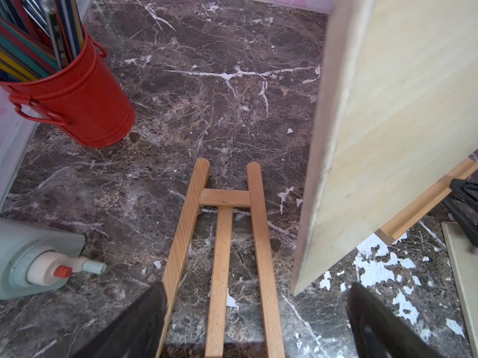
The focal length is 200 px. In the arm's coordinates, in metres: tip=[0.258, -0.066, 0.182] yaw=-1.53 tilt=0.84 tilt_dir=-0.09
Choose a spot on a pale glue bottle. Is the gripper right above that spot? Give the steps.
Pale glue bottle: at (22, 257)
Spot straight below the gripper: (237, 271)
Gap right in the image ≈ -0.185 m
Gap up in the image ≈ 0.017 m
Image right, in the arm's axes = (cos(yaw), sin(yaw)) = (cos(-1.53), sin(-1.53)) = (0.041, -0.999)
Image up, in the arm's axes = (-sin(yaw), cos(yaw)) = (0.999, 0.041)
Move = gap right · image right + gap up · image up = -0.185 · (0.041, -0.999) + 0.017 · (0.999, 0.041) = (0.009, 0.186) m
Goal = tip + move = (0.258, -0.066) + (0.009, 0.186) = (0.267, 0.120) m
Length of the move = √(0.009² + 0.186²) = 0.186 m
Lined up (within 0.02 m)? 0.186 ≥ 0.02, so no
